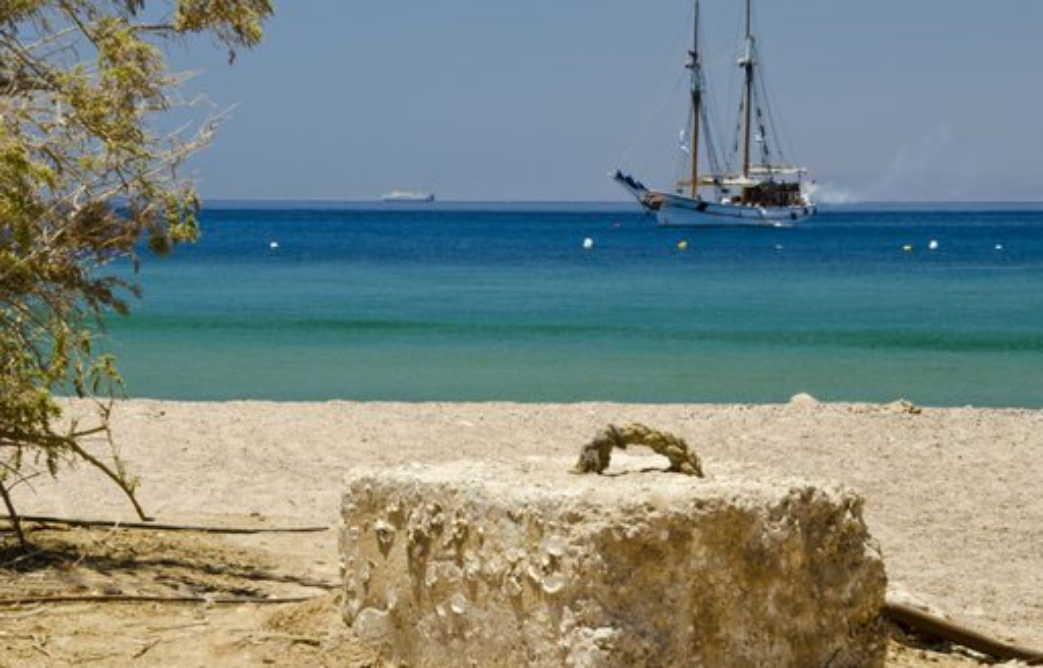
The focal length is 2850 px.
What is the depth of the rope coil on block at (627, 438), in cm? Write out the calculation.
Endpoints: (575, 463), (702, 466)
True span ≈ 35.6 cm
Apparent span = √((702 - 575)² + (466 - 463)²) = 127 px
Depth = focal length × true span / apparent span = 2850 × 35.6 / 127 = 798.9 cm
